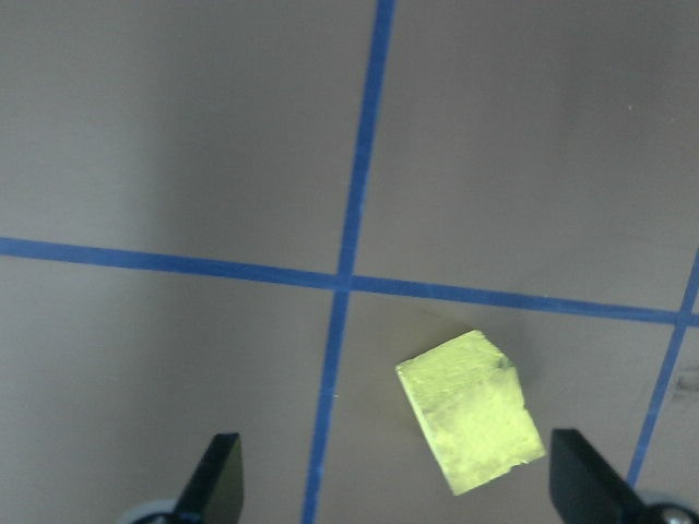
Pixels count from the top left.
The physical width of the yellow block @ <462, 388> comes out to 6.1 cm.
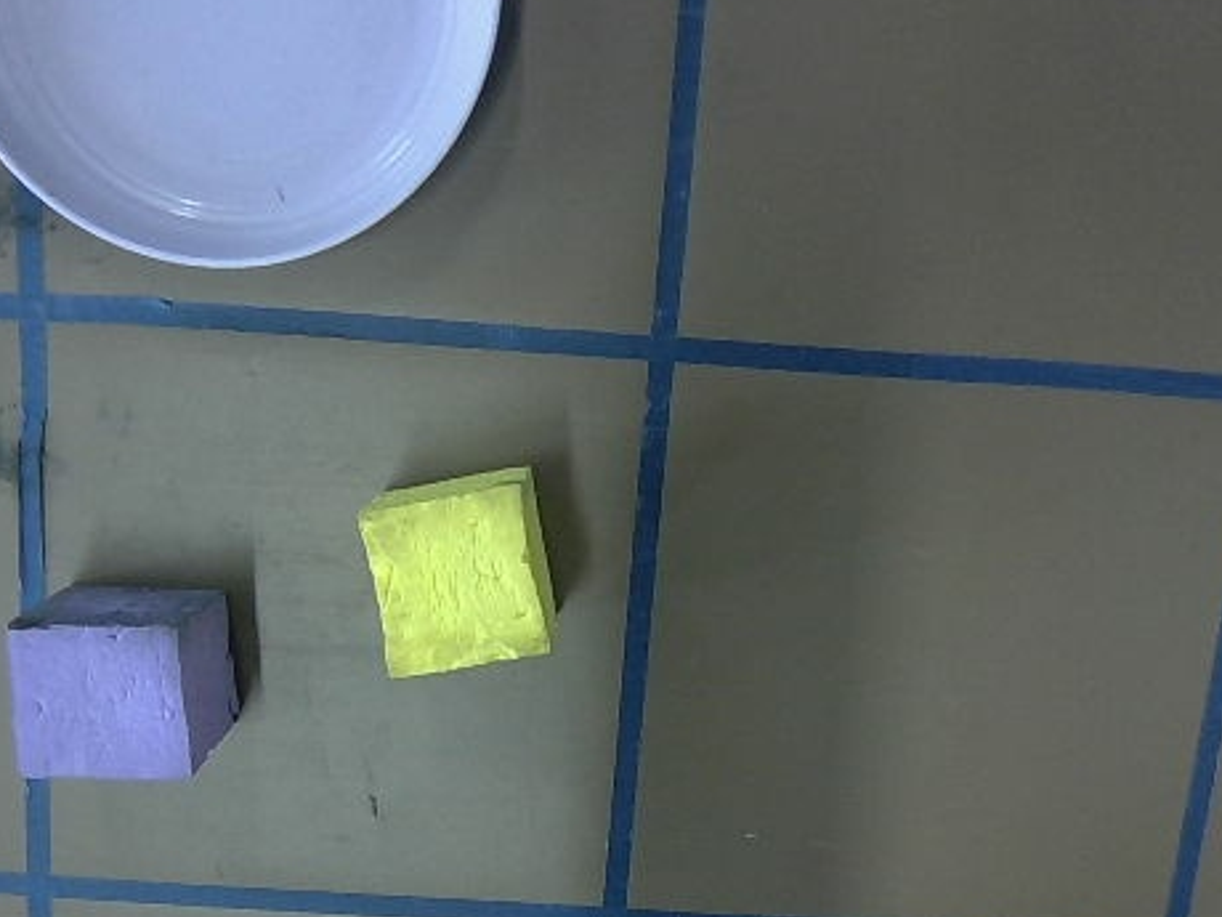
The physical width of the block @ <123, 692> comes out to 7.9 cm.
